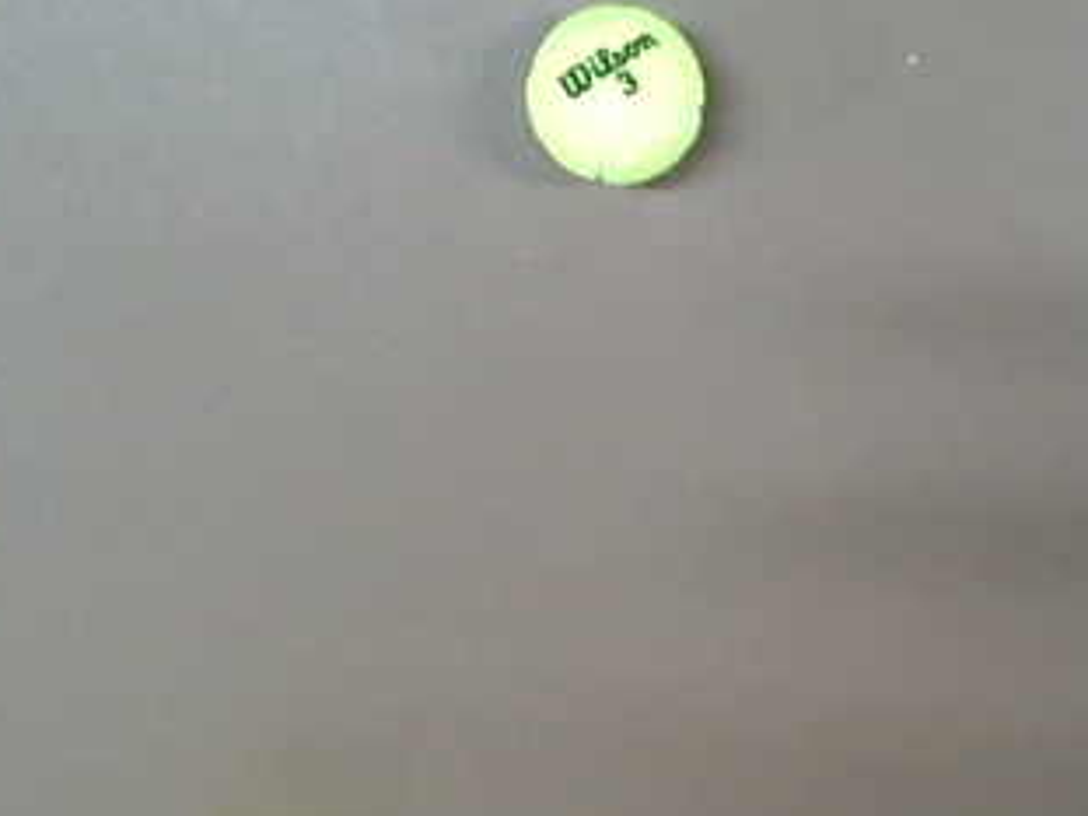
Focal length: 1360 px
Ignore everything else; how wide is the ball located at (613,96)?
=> Approx. 2.7 in.
